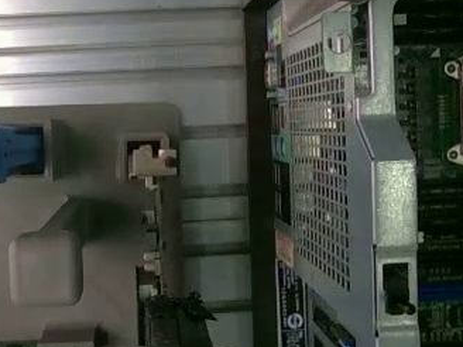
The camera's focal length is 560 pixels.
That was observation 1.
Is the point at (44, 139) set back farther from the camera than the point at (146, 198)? No.
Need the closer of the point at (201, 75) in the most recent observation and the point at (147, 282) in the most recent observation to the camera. The point at (147, 282) in the most recent observation.
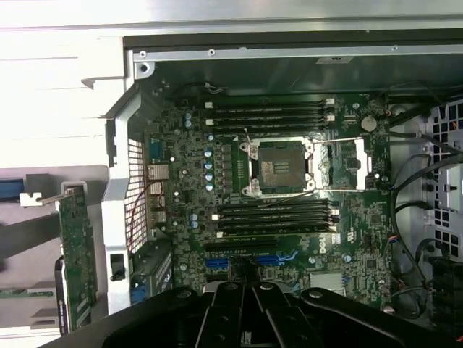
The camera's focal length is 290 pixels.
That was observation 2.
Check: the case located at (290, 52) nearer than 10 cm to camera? No.
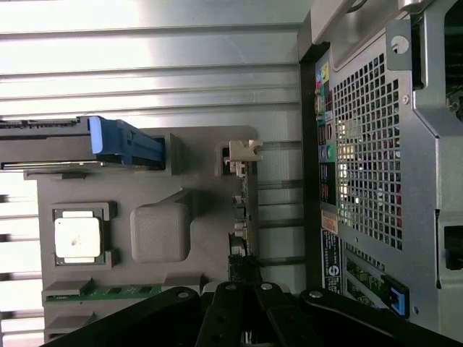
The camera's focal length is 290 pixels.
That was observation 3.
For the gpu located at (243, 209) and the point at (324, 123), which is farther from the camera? The point at (324, 123).
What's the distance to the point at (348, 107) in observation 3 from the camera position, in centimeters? 20.7 cm.
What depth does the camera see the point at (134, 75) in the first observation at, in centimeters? 36.5 cm.
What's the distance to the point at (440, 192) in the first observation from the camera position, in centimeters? 38.4 cm.
